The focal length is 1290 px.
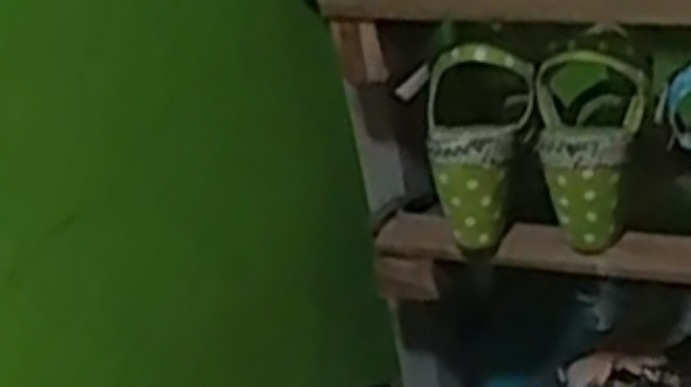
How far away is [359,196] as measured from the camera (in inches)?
39.89

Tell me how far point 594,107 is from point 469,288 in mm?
270

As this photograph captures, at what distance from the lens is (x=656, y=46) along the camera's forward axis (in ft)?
2.67

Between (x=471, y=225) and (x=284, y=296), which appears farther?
(x=284, y=296)

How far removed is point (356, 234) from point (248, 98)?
0.537ft

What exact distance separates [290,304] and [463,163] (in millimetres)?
225

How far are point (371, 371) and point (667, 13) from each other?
0.44 metres

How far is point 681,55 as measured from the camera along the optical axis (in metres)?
0.81

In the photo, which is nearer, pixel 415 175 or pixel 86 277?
pixel 86 277

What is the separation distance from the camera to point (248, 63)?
91.8 cm

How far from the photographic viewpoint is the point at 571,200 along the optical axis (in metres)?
0.85

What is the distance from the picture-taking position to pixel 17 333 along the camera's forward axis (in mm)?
749

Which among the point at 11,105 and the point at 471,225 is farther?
the point at 471,225

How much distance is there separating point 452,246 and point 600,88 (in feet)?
0.56

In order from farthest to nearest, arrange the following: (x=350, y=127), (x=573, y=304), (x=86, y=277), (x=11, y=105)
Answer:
1. (x=573, y=304)
2. (x=350, y=127)
3. (x=86, y=277)
4. (x=11, y=105)

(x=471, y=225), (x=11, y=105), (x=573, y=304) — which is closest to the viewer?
(x=11, y=105)

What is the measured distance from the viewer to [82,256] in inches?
31.18

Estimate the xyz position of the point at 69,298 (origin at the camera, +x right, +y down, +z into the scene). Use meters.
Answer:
(-0.163, 0.062, 0.789)

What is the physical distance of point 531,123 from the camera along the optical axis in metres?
0.91

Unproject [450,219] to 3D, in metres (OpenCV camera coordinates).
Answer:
(0.073, 0.018, 0.896)

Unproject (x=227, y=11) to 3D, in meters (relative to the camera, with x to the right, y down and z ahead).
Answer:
(-0.079, -0.124, 0.890)

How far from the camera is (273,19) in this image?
92.4cm

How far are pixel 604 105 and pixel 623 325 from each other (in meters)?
0.30
